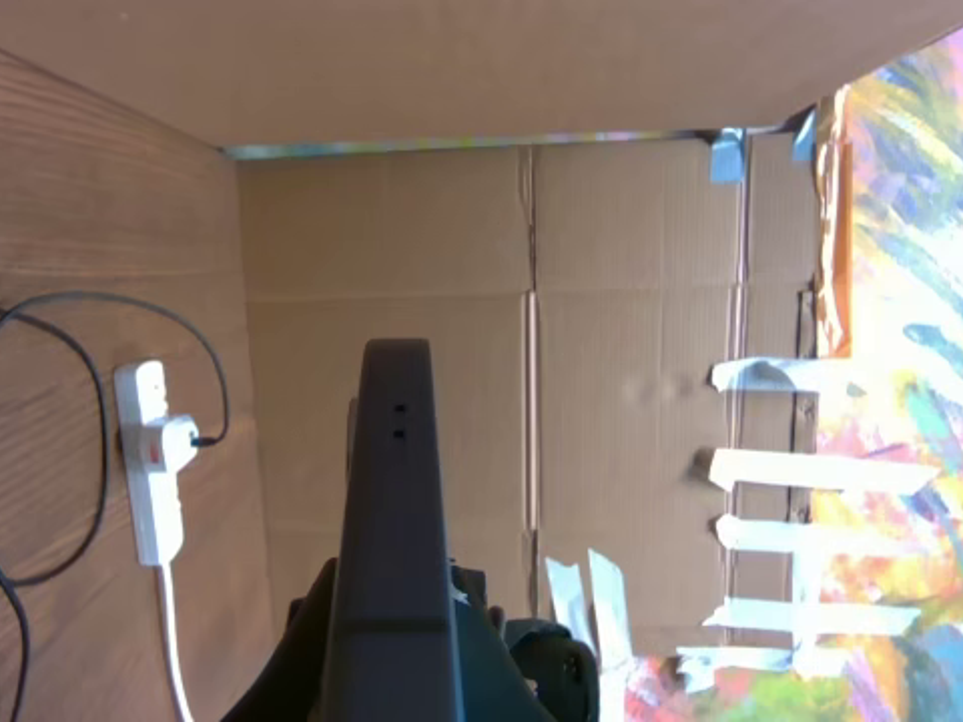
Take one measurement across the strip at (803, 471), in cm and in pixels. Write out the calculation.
Physical size ≈ 33.7 cm
Endpoints: (709, 469), (935, 474)
Apparent size = √((935 - 709)² + (474 - 469)²) = 226 px
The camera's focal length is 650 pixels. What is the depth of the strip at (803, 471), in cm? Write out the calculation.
Distance from the camera = focal length × physical size / apparent size = 650 × 33.7 / 226 = 96.9 cm
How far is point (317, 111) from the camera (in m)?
0.723
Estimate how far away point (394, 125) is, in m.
0.822
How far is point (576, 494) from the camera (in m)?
1.022
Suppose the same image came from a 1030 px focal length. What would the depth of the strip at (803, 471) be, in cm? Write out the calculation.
Distance from the camera = focal length × physical size / apparent size = 1030 × 33.7 / 226 = 153.6 cm
